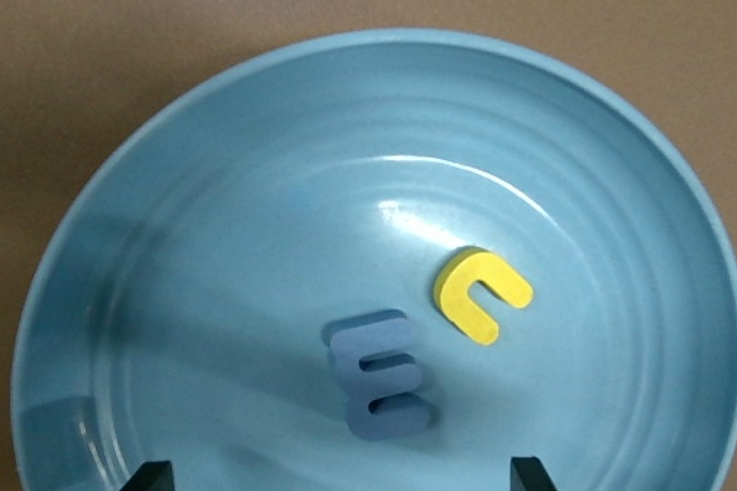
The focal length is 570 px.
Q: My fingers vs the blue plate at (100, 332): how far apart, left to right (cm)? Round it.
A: 6cm left
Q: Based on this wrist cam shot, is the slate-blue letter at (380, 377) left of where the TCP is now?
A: no
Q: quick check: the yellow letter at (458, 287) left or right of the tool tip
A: right
